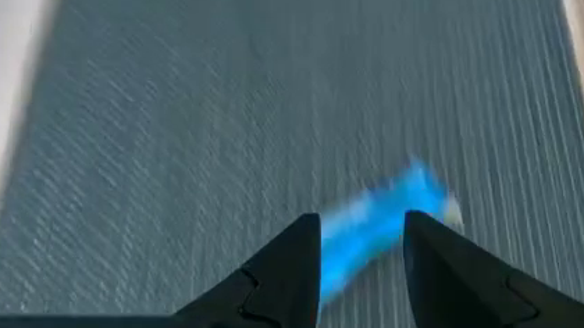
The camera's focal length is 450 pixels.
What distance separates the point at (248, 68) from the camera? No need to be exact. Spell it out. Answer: Eleven inches
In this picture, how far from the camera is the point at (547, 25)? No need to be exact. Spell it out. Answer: Thirteen inches
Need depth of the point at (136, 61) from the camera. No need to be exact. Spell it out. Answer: Eleven inches
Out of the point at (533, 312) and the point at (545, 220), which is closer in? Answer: The point at (533, 312)
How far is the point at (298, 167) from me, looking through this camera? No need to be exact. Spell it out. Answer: Eleven inches
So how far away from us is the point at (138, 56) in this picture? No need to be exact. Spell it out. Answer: Eleven inches
